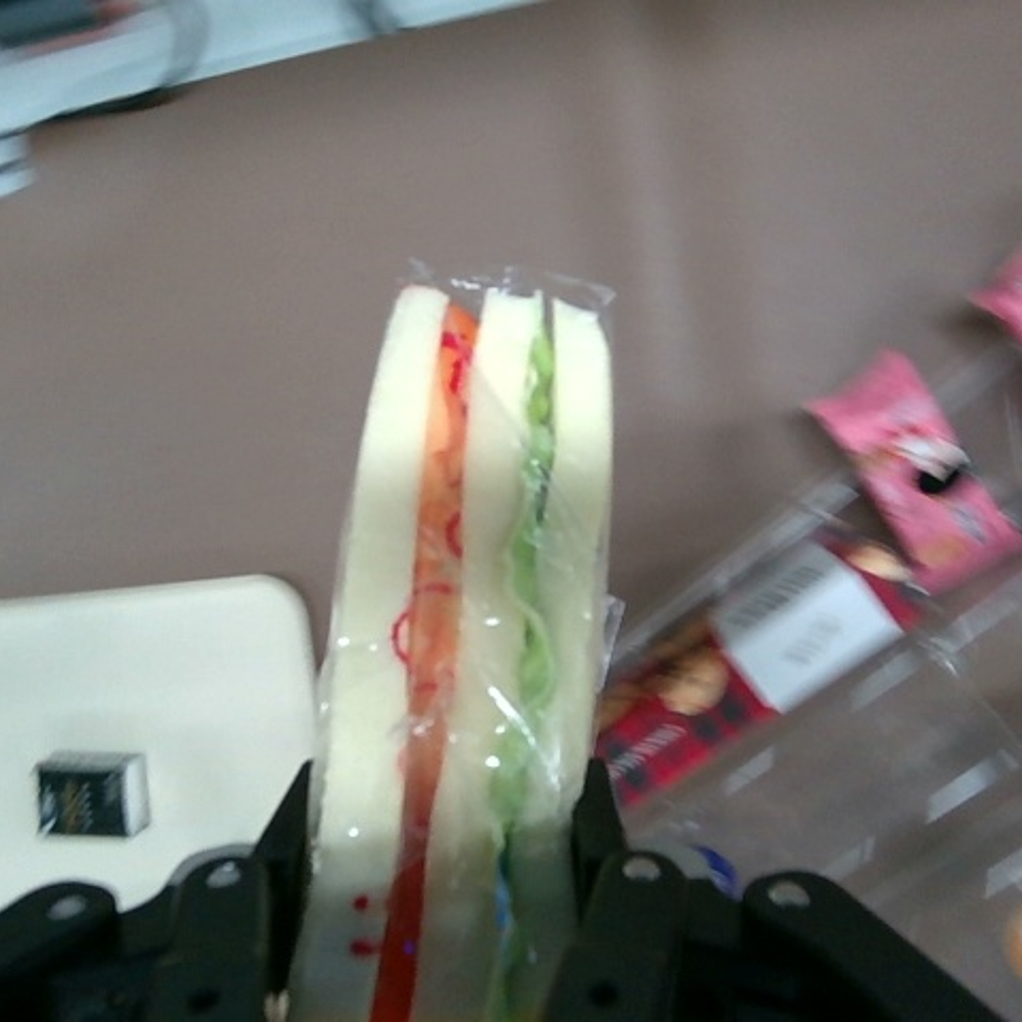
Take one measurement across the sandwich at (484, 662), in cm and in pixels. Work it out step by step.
Real span ≈ 4.7 cm
Opposite edges: (329, 647), (599, 673)
Span in the image = √((599 − 329)² + (673 − 647)²) = 271 px
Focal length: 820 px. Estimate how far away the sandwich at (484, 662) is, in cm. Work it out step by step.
Distance = focal length × real span ÷ span in the image = 820 × 4.7 ÷ 271 = 14.2 cm
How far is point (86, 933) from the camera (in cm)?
9.9
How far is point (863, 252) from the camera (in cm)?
49.5
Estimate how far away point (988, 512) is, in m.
0.437
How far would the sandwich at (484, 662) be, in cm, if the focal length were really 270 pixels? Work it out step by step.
Distance = focal length × real span ÷ span in the image = 270 × 4.7 ÷ 271 = 4.7 cm
